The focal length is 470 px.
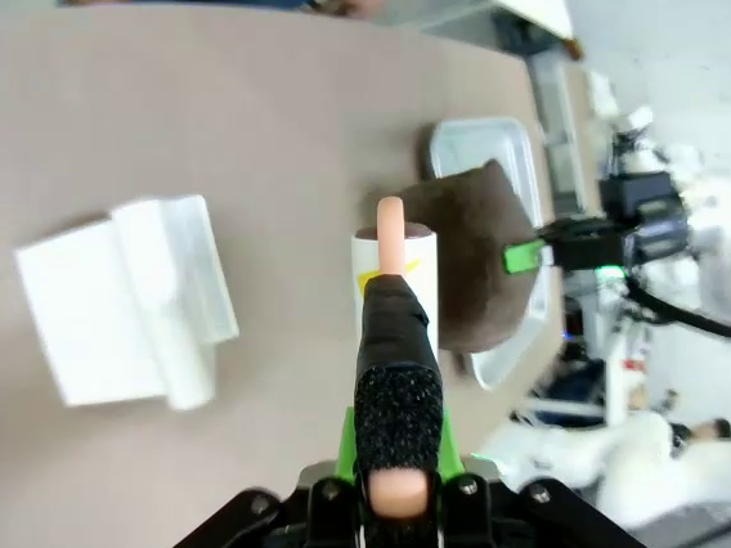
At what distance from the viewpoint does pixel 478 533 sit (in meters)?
0.08

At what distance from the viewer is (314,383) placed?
411mm

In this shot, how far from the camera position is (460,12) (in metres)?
1.07

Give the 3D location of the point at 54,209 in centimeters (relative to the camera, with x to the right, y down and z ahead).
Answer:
(-19.6, -4.2, 24.8)

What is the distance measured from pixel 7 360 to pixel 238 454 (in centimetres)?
19.5

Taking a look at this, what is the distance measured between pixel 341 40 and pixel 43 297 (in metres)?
0.37

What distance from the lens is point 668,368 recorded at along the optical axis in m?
3.06

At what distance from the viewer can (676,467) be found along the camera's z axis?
0.65m

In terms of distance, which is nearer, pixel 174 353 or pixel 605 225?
pixel 174 353

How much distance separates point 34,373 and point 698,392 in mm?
3969

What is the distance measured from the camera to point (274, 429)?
1.230ft

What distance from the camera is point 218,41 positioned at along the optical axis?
1.107 ft

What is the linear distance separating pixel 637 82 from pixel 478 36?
119.1 centimetres

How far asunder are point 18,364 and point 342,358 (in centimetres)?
28.5

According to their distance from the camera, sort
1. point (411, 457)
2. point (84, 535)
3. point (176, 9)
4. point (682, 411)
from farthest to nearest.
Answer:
1. point (682, 411)
2. point (176, 9)
3. point (84, 535)
4. point (411, 457)

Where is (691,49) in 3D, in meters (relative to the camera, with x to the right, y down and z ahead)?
(2.176, -1.507, 2.317)

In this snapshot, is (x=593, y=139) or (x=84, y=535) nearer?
(x=84, y=535)

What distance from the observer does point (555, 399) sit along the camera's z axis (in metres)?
2.18

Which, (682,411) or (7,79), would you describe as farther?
(682,411)

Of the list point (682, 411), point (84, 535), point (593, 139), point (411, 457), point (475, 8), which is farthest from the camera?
point (682, 411)

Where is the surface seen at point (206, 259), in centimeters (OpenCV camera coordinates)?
(-10.8, -1.0, 30.6)

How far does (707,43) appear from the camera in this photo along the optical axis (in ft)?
7.29

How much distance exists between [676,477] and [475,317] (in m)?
0.57
